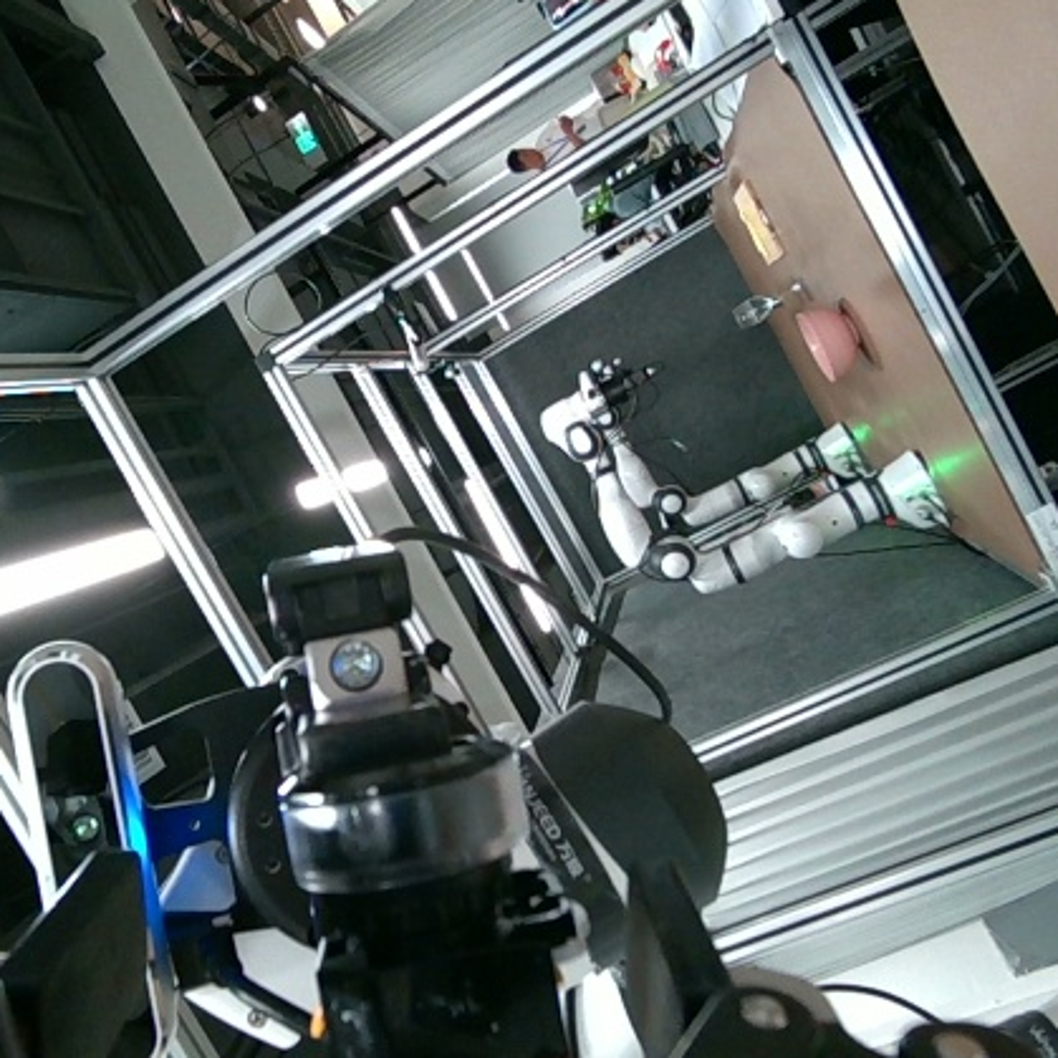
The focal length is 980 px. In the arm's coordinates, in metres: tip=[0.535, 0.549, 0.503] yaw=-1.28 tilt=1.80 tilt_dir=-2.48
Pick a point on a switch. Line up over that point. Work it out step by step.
Switch: pixel (438, 1001)
Where the gripper would land: right of the picture
Gap right in the picture: about 0.027 m (measured parallel to the ground, though from here the point appears left of the landing spot)
Gap up in the picture: about 0.002 m
Picture right, in the arm's axes = (cos(yaw), sin(yaw)) = (cos(-1.28), sin(-1.28)) = (0.287, -0.958)
Picture up, in the arm's axes = (-sin(yaw), cos(yaw)) = (0.958, 0.287)
Move = gap right * picture right + gap up * picture up = 0.027 * (0.287, -0.958) + 0.002 * (0.958, 0.287) = (0.010, -0.025) m
Goal = tip + move = (0.535, 0.549) + (0.010, -0.025) = (0.545, 0.524) m
Length of the move = sqrt(0.010^2 + (-0.025)^2) = 0.027 m
Lined up before moving (within 0.02 m)? 0.027 >= 0.02, so no
